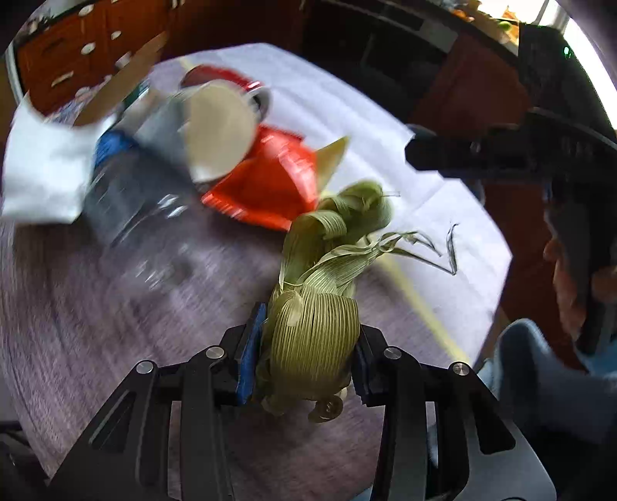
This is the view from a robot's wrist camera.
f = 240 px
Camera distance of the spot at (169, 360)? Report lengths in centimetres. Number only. 10.7
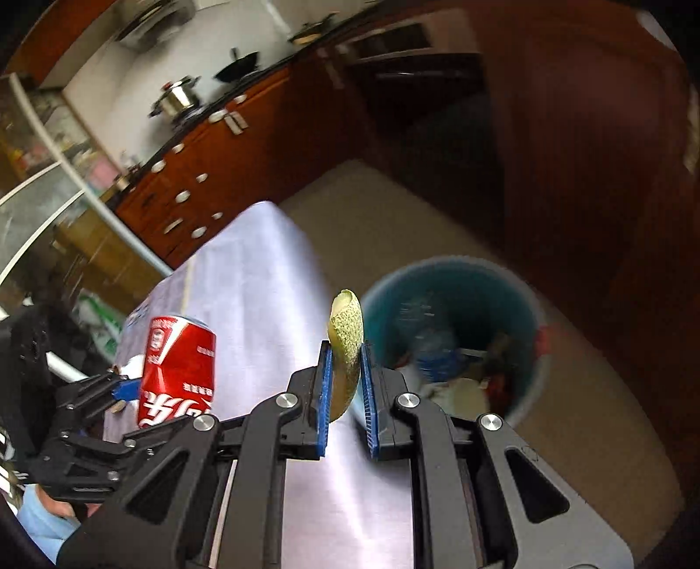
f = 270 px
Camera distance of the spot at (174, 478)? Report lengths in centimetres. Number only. 4.7
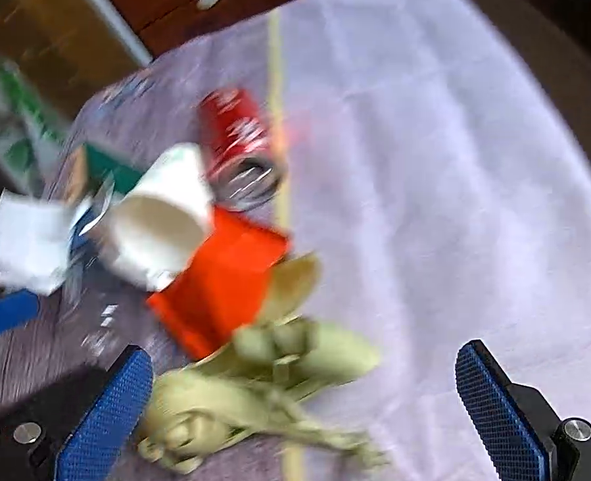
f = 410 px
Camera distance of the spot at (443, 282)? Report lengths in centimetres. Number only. 22.4
